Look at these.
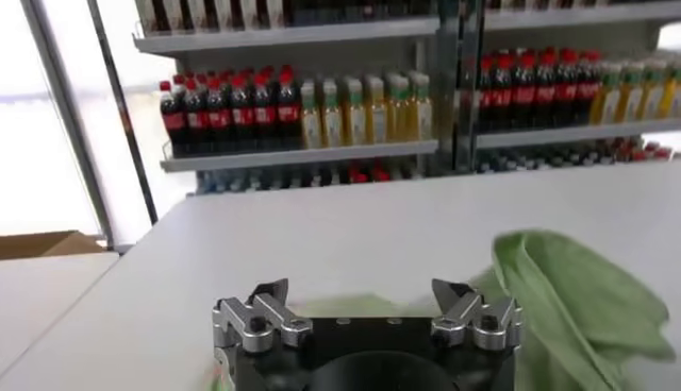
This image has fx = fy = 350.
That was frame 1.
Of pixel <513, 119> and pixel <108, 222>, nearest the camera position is pixel <513, 119>.
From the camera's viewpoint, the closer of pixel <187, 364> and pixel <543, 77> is pixel <187, 364>.
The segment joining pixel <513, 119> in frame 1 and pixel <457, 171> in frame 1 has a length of 29 centimetres.
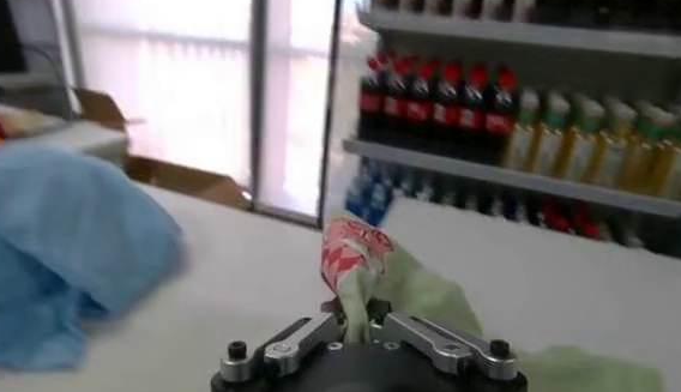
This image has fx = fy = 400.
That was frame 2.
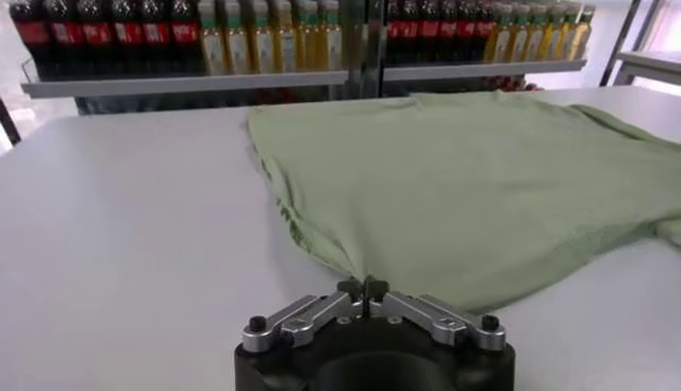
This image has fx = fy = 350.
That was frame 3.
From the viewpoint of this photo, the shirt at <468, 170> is 42 centimetres away.
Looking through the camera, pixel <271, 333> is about 16 centimetres away.
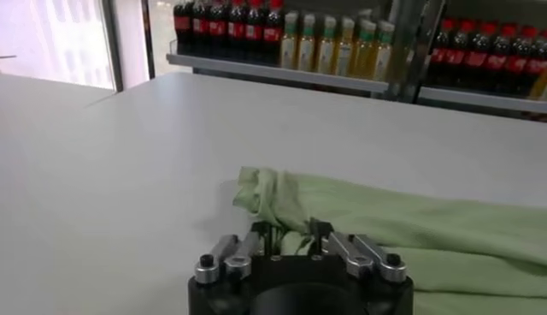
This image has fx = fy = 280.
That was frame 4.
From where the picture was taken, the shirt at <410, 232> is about 25 centimetres away.
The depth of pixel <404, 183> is 33 centimetres.
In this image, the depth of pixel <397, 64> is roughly 102 centimetres.
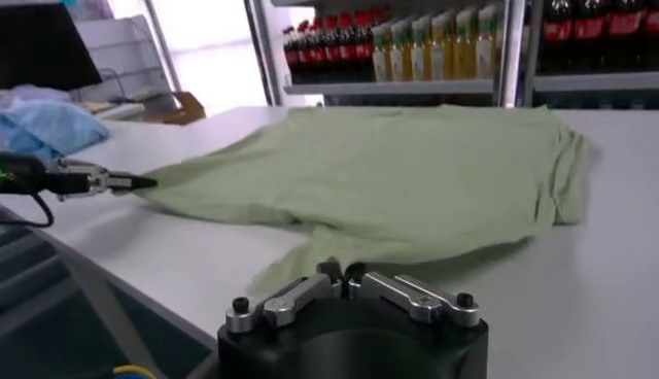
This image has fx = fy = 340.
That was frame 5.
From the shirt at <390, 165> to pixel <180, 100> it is 302 centimetres.
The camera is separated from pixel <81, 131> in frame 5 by 87 centimetres.
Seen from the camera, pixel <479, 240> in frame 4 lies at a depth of 23 centimetres.
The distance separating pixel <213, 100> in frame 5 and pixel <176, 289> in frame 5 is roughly 286 centimetres.
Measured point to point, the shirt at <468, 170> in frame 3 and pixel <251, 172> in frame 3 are 26 centimetres apart.
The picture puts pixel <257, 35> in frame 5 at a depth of 139 centimetres.
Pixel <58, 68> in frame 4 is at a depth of 193 centimetres.
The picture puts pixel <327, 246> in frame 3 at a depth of 29 centimetres.
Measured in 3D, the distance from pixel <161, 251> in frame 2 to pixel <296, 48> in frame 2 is 162 centimetres.
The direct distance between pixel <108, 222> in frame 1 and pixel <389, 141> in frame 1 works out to 160 centimetres.
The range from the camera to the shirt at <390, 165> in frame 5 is 48 centimetres.
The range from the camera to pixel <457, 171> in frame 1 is 106 centimetres.
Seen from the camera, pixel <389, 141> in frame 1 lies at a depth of 114 centimetres.
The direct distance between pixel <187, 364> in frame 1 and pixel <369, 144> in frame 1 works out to 93 centimetres.
